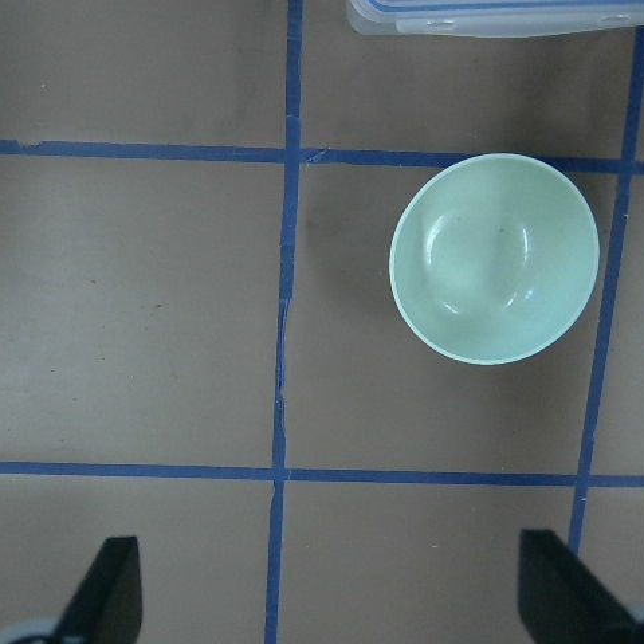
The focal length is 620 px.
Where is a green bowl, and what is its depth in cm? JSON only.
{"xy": [495, 248], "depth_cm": 45.2}
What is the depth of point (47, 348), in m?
0.465
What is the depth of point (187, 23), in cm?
42.4
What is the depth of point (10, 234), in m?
0.448
